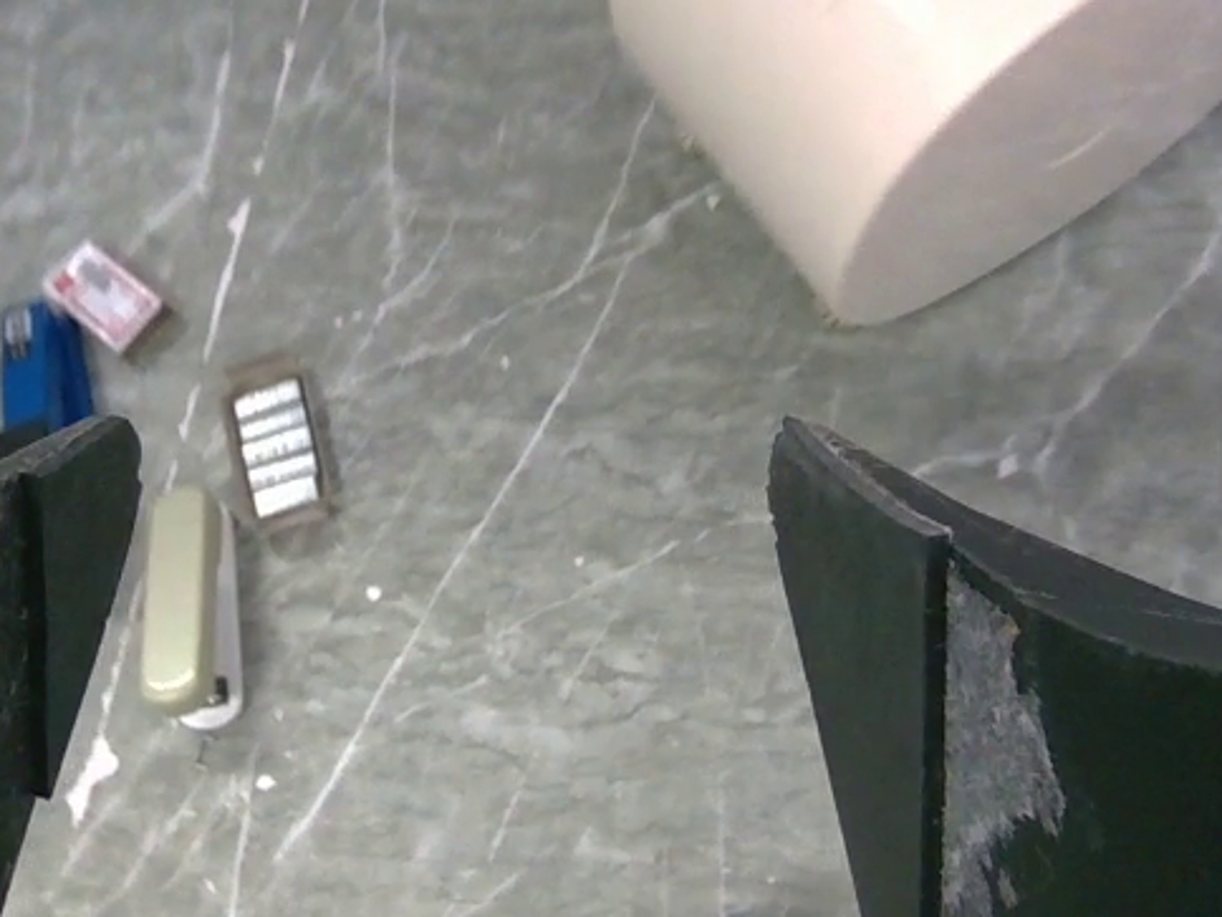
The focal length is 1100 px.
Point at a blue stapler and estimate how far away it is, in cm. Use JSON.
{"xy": [36, 337], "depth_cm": 55.8}
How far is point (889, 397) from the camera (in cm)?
52.6
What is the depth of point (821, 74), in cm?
37.9
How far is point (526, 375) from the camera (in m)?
0.557
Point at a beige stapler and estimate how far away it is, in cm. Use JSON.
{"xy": [193, 607], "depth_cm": 47.9}
